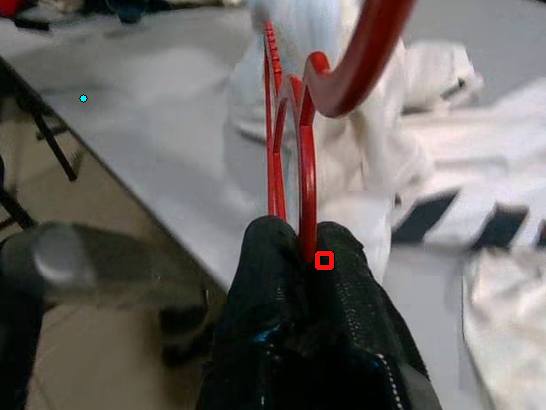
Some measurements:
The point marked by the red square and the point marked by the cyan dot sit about 16.4 in from each other.
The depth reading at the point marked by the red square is 2.9 in.
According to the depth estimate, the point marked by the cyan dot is 15.7 in from the camera.
